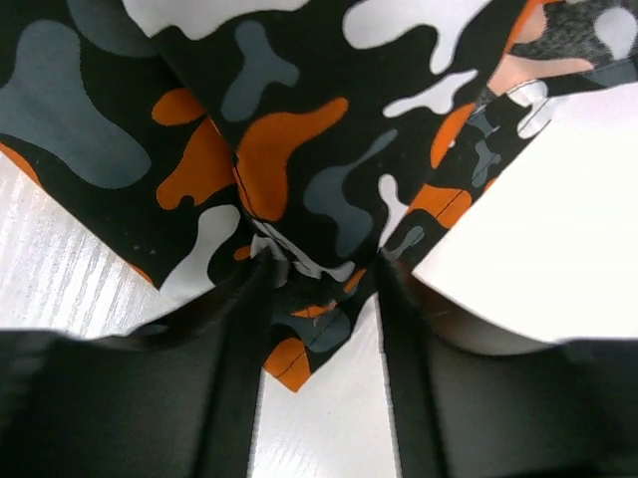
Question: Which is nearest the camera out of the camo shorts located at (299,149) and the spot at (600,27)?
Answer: the camo shorts located at (299,149)

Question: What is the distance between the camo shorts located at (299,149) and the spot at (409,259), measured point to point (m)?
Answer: 0.077 m

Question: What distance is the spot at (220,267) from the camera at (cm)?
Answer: 14.2 cm

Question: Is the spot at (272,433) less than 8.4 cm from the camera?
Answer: no

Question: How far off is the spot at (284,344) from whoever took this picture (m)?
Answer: 0.140 m

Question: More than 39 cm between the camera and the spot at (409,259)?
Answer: no

